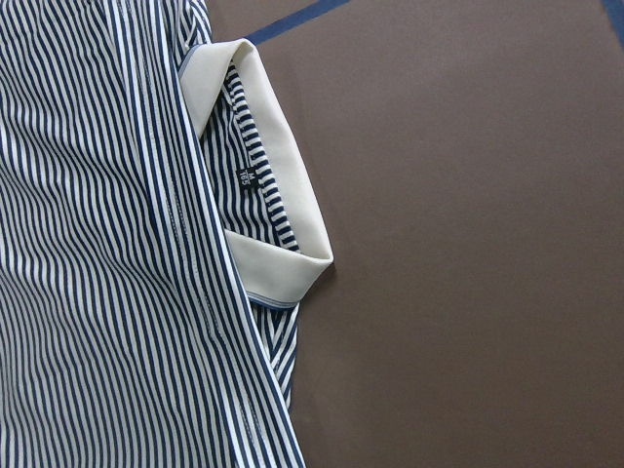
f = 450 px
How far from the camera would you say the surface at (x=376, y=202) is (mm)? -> ~286 mm
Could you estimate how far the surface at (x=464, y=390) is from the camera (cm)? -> ~26.4 cm
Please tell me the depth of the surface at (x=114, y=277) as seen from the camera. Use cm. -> ~31.1 cm
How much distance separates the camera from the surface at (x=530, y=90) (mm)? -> ~269 mm
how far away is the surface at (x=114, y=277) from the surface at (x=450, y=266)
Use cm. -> ~22.4 cm
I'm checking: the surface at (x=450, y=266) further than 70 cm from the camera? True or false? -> False
